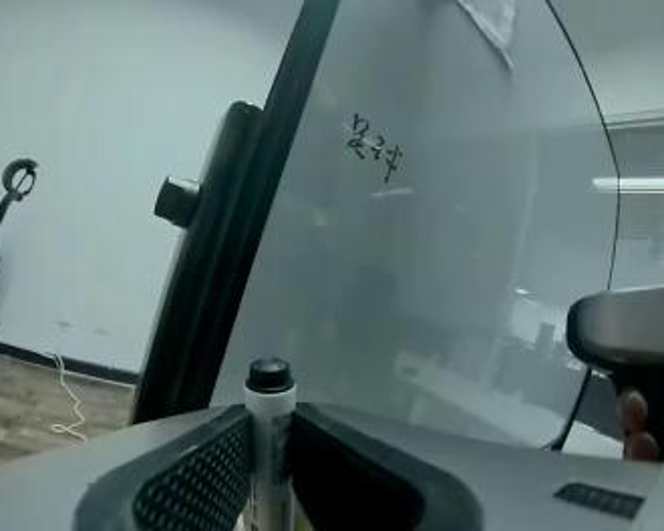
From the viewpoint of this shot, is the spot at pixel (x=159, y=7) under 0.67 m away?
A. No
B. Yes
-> A
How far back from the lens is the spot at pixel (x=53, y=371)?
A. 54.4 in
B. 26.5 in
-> A
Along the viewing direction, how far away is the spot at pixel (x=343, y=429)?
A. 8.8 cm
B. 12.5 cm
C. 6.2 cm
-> A
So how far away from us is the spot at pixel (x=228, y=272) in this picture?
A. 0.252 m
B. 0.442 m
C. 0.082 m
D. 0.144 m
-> D
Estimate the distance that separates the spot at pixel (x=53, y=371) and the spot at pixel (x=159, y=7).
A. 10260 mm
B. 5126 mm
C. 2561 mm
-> C
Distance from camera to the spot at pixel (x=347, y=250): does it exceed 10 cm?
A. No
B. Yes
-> B
